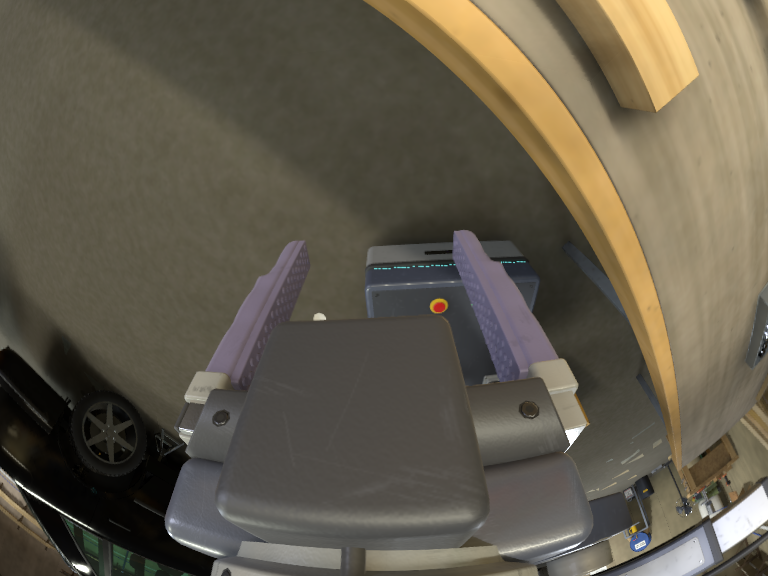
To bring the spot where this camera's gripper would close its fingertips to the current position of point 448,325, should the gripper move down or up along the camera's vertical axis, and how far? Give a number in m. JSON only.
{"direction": "down", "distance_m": 0.028}

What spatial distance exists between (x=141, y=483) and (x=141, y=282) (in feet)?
5.340

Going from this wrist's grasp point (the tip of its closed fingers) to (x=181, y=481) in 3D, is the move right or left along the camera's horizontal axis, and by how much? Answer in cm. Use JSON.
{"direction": "left", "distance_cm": 3.8}

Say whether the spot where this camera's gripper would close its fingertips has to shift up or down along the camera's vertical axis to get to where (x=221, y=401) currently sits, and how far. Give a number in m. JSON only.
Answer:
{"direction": "down", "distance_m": 0.049}

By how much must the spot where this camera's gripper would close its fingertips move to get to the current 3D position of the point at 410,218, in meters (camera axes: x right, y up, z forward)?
(0.085, 0.195, 0.770)

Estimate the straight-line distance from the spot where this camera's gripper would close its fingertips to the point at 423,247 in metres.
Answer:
0.772

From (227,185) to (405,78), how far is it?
636 millimetres

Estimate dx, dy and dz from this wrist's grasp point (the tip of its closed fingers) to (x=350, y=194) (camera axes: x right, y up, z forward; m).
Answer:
(-0.099, 0.261, 0.726)

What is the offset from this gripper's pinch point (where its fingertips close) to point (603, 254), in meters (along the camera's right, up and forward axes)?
(0.233, 0.013, 0.096)

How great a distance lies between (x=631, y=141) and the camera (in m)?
0.166

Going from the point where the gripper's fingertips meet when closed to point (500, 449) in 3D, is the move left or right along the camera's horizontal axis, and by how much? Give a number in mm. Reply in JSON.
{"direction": "right", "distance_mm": 24}

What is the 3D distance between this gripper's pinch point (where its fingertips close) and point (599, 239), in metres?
0.221

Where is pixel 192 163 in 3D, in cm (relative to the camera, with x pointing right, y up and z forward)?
(-63.0, 40.9, 81.0)

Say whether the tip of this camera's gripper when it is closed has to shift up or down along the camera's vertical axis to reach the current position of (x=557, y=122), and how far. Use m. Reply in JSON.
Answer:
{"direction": "up", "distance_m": 0.092}

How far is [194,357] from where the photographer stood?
1308 millimetres

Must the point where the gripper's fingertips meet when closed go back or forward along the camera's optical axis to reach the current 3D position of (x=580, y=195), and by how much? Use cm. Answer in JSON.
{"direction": "forward", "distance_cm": 3.2}

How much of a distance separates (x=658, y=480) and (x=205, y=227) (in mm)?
7620

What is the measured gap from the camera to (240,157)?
32.07 inches

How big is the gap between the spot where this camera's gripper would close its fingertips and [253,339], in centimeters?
9.1

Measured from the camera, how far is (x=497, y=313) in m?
0.100
